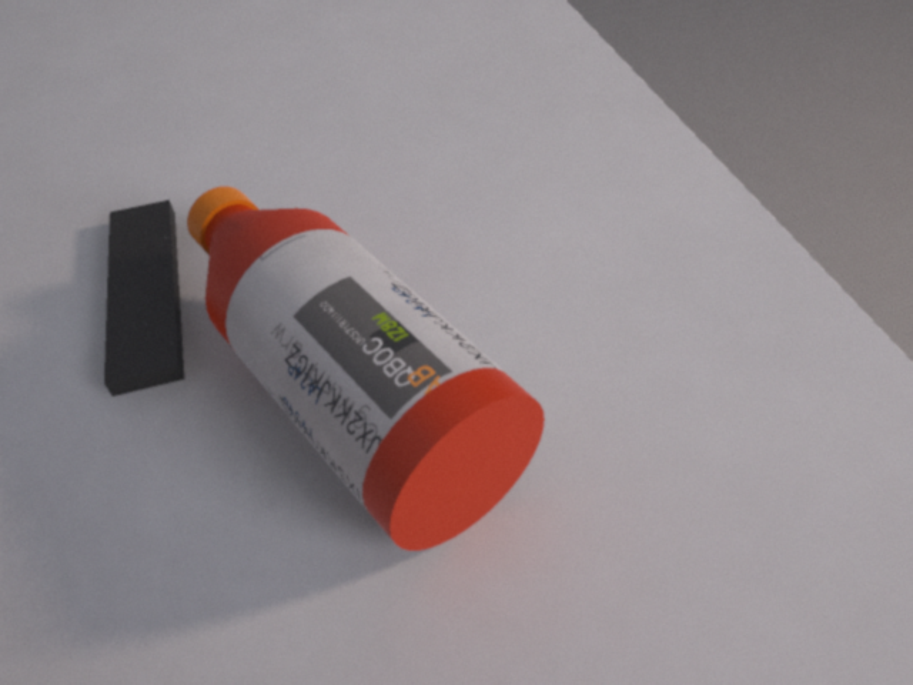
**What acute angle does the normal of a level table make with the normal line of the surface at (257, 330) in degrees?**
54 degrees.

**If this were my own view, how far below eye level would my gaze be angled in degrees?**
49 degrees.

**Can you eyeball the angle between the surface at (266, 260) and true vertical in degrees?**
72 degrees.

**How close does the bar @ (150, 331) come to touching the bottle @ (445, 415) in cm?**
2.2 centimeters.

